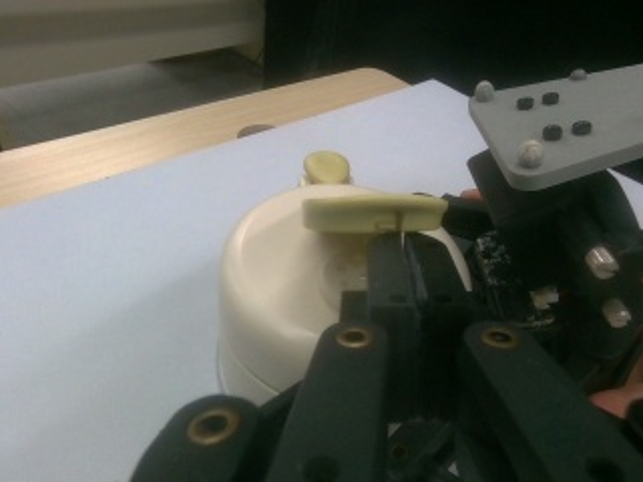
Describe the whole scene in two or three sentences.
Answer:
A dark robotic gripper reaches over a round, off-white object with a flat pale-yellow piece on top and a rounded yellow part behind it. The object sits on a pale sheet covering much of a light wooden table. The background is partly dark, with a beige surface at the upper left.
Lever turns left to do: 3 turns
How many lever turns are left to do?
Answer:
3 turns
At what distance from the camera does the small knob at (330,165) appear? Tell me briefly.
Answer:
Depth: 16.9 centimeters.
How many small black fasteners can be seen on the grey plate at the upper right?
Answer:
There are four small black fasteners on the grey plate.
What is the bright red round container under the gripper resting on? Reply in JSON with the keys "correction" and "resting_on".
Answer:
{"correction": "The round container is off-white, not bright red.", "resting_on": "a pale sheet on the table"}
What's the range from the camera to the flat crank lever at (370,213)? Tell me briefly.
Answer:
About 10.0 centimeters from the camera.
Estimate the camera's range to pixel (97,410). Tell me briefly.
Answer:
Roughly 20.6 centimeters from the viewpoint.
